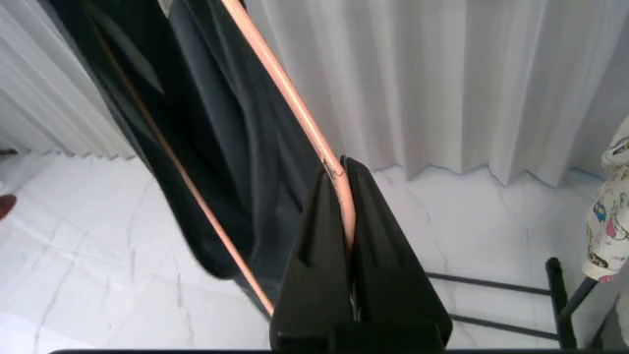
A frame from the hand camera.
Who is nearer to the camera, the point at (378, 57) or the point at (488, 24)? The point at (488, 24)
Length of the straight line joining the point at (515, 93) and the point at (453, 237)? 572 mm
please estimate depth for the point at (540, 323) 986 mm
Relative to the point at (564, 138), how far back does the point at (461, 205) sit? 234 mm
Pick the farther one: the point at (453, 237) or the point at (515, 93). The point at (453, 237)
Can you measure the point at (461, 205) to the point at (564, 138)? 433 mm
